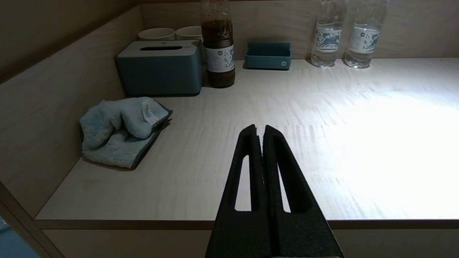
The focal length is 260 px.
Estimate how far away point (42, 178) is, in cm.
32.5
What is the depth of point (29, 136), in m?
0.305
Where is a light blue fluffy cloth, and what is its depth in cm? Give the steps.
Position in the image: (120, 134)
Endpoints: (97, 162), (137, 97)
Apparent span = √((137 − 97)² + (162 − 97)²) = 76 px
Real span ≈ 12.0 cm
Depth = focal length × real span / apparent span = 260 × 12.0 / 76 = 41.1 cm
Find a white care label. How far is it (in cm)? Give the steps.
Position in the image: (326, 38)
Endpoints: (315, 37), (339, 41)
Apparent span = √((339 − 315)² + (41 − 37)²) = 24 px
Real span ≈ 5.9 cm
Depth = focal length × real span / apparent span = 260 × 5.9 / 24 = 63.9 cm
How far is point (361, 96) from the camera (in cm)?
53.8
